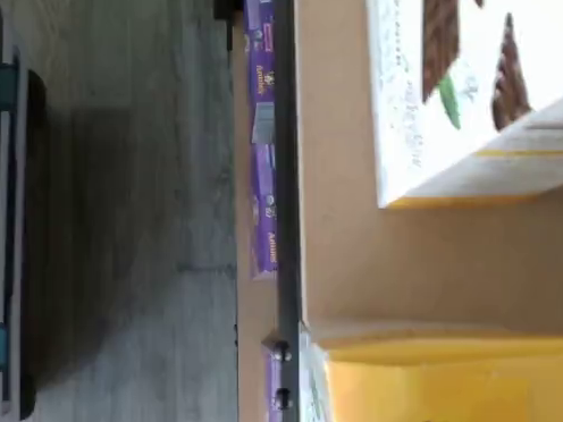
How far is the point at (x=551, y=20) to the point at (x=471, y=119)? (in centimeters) Around 4.2 centimeters.
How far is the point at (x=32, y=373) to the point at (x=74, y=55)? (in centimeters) Around 45.9 centimeters.
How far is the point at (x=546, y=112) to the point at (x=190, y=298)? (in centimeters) Around 86.1 centimeters.
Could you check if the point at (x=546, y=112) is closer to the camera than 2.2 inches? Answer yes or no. No.
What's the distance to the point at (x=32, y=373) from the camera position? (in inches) Its depth is about 34.2 inches.
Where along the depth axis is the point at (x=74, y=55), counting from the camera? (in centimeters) Around 100.8 centimeters.
